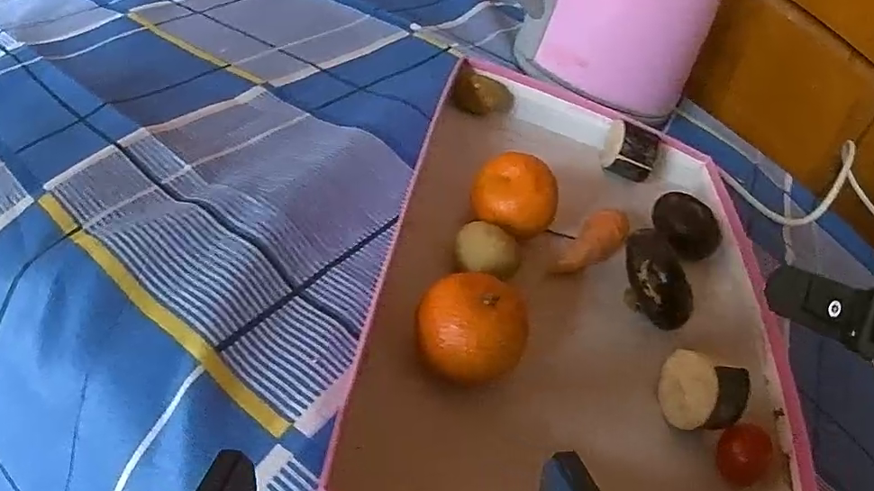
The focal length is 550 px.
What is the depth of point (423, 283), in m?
0.225
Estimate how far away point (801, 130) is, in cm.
43.6
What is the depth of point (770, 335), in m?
0.227
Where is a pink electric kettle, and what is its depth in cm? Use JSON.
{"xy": [623, 4], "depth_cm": 32.2}
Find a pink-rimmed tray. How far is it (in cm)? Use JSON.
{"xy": [432, 467], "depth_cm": 17.6}
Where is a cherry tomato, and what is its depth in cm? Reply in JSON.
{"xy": [742, 450], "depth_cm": 18.4}
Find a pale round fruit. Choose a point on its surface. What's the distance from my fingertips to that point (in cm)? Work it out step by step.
Where the fingertips would meet: at (395, 457), depth ≈ 13.1 cm
Pale round fruit: at (482, 248), depth ≈ 22.0 cm
Forward = object depth − fingertip depth = 22.0 − 13.1 = 8.9 cm
Right of the fingertips ≈ 3.5 cm
Down from the fingertips ≈ -6.1 cm
Straight-line distance = √(forward² + right² + down²) = √(8.9² + 3.5² + (-6.1)²) = 11.3 cm
